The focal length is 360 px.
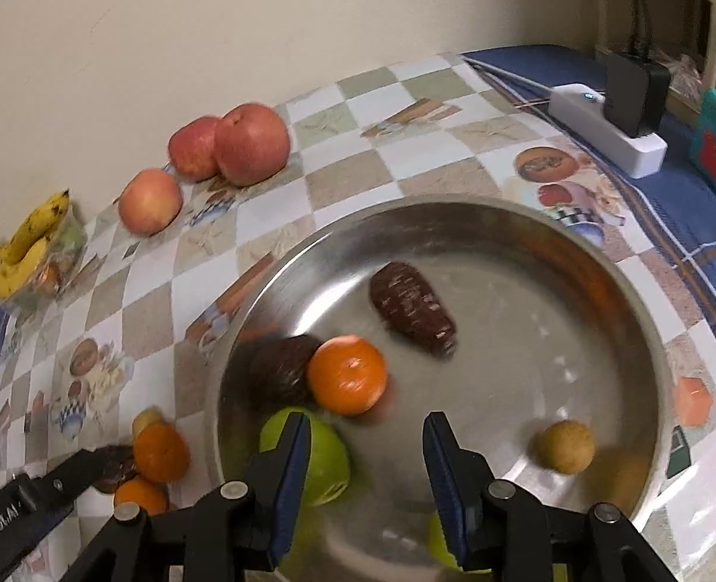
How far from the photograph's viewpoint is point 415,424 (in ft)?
0.573

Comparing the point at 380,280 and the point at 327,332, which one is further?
the point at 327,332

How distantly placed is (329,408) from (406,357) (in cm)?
5.3

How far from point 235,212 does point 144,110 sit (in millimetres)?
247

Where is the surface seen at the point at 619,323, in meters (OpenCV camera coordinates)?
(0.133, 0.013, 0.149)

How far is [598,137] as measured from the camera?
241 mm

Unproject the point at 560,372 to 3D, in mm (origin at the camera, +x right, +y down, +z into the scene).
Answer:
(107, 41, 166)

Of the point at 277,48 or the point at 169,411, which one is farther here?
the point at 277,48

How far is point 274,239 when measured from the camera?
0.880ft

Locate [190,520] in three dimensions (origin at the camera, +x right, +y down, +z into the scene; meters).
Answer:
(-0.037, 0.048, 0.060)

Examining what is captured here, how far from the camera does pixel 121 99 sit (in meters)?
0.348

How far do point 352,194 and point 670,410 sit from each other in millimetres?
247

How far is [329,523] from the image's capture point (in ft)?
0.507

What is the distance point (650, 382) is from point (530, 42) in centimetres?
51.0

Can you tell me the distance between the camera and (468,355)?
0.187m

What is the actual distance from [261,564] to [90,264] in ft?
1.531

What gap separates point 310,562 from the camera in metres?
0.133

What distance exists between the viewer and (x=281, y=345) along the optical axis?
19.2cm

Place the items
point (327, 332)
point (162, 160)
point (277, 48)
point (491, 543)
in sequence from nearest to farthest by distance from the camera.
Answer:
point (491, 543), point (327, 332), point (277, 48), point (162, 160)

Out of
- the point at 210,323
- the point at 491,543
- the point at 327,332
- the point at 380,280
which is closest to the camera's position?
the point at 491,543

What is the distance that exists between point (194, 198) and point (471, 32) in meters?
0.418

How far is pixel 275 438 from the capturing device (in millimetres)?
151
